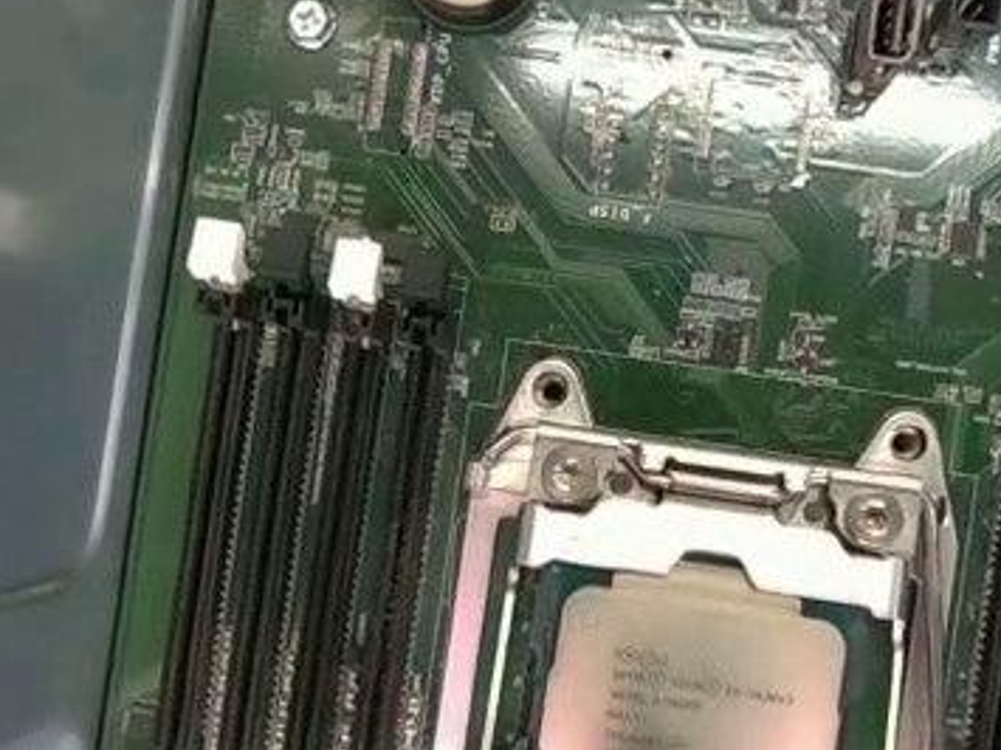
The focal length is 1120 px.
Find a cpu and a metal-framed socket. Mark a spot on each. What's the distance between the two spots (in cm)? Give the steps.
Cpu: at (709, 695), depth ≈ 16.5 cm
Metal-framed socket: at (697, 486), depth ≈ 16.8 cm
Offset in the image plane ≈ 3.1 cm
Depth offset = 16.8 − 16.5 = 0.3 cm
Straight-line distance = √(offset in the image plane² + depth offset²) = √(3.1² + 0.3²) = 3.1 cm
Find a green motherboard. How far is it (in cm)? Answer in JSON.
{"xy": [607, 164], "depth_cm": 17.6}
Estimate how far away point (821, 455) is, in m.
0.174
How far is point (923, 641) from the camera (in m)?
0.171
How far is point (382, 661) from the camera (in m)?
0.174
